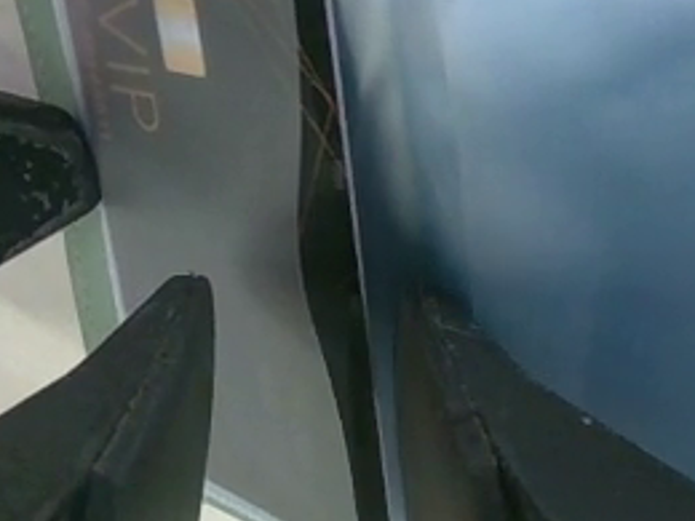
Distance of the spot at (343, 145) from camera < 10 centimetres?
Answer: no
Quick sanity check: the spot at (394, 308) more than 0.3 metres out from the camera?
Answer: no
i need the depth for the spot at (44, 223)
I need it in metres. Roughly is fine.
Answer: roughly 0.17 metres
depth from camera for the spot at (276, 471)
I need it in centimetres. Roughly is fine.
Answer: roughly 18 centimetres
